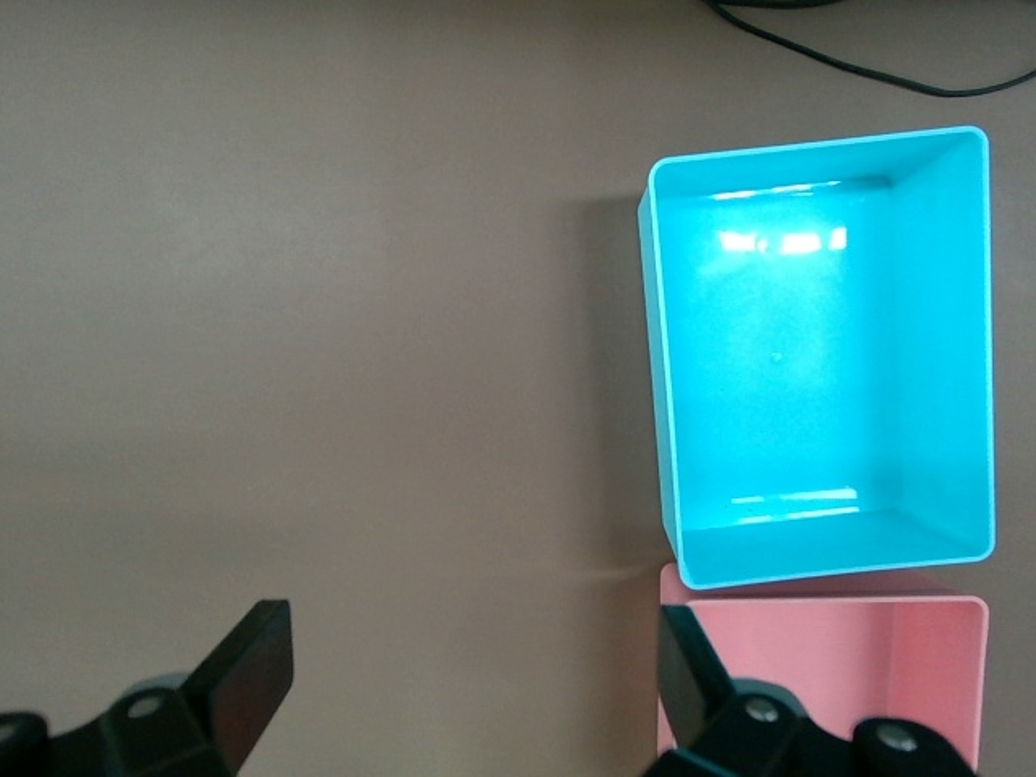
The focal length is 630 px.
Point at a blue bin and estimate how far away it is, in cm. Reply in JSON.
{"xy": [818, 271], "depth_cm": 54.4}
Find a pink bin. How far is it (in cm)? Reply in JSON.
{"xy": [886, 643], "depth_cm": 57.2}
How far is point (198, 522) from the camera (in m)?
0.566
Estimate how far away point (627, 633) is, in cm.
57.6
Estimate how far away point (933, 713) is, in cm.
53.0
